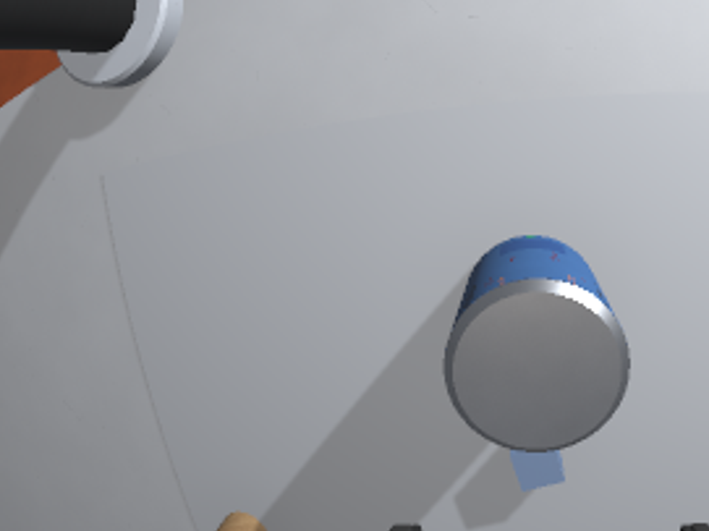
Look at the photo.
The picture puts the cube @ x=537, y=469 at a depth of 31.9 cm.
Comparing how far the spot at pixel x=378, y=103 and the can @ x=535, y=349 are from the camera, the nearer is the can @ x=535, y=349.
In camera coordinates, the spot at pixel x=393, y=419 has a depth of 36.3 cm.
The spot at pixel x=291, y=521 lies at a distance from the spot at pixel x=545, y=370 of about 25.6 cm.
Going straight from the can @ x=535, y=349 to the cube @ x=537, y=469 covers 13.4 cm.
The spot at pixel x=506, y=218 lies at roughly 32.0 cm from the camera.
